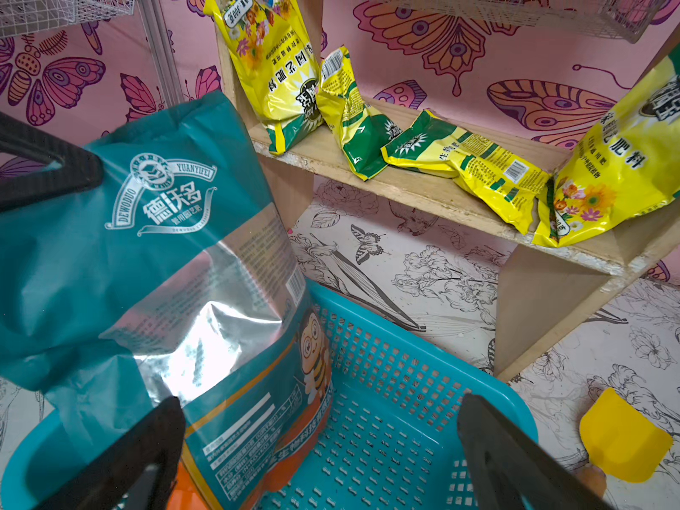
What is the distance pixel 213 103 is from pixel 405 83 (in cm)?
46.1

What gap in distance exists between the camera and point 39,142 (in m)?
0.123

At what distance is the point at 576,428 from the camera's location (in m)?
0.369

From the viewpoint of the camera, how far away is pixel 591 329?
1.542ft

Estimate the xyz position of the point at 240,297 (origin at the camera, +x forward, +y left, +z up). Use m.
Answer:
(0.155, 0.055, -0.022)

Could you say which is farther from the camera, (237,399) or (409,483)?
(409,483)

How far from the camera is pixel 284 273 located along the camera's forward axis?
0.586ft

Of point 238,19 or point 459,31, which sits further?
point 459,31

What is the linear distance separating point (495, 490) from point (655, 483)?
434 mm

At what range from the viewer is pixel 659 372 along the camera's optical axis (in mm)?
433

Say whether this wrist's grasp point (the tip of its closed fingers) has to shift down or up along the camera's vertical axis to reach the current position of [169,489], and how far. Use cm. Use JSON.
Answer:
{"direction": "down", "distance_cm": 1.8}

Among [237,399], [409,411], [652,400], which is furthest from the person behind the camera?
[652,400]

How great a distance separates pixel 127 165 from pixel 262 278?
8.5cm

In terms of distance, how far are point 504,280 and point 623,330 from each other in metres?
0.191

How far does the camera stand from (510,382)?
1.301 ft

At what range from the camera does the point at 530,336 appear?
1.126 ft

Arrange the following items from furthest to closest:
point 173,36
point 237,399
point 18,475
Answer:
point 173,36
point 18,475
point 237,399

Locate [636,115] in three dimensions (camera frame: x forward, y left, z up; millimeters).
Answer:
(223, -219, 96)

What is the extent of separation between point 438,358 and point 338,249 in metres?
0.275

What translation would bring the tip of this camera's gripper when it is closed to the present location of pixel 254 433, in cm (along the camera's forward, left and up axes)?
(7.1, 4.6, -4.9)

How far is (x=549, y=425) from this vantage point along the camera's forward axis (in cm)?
36.7

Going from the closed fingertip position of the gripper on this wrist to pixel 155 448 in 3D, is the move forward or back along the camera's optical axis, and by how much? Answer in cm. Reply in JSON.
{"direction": "back", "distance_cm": 1.7}

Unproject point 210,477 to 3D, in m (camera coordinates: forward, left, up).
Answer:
(0.150, 0.069, -0.110)

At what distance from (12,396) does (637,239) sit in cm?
62.8

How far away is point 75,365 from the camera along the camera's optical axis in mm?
134

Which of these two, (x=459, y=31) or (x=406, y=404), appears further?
(x=459, y=31)

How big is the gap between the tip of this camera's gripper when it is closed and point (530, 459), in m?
0.056
